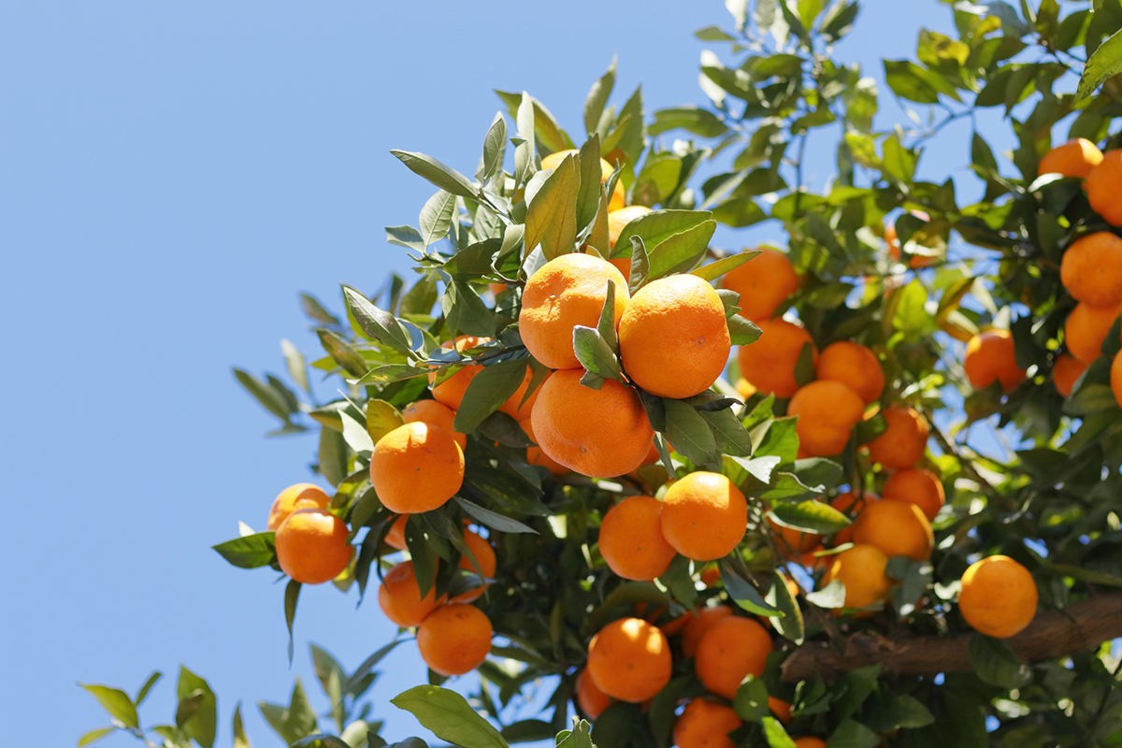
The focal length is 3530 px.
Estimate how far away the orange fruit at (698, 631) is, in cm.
292.3
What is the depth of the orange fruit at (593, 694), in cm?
293.3
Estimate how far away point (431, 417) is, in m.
2.723
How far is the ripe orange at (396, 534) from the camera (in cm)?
279.9
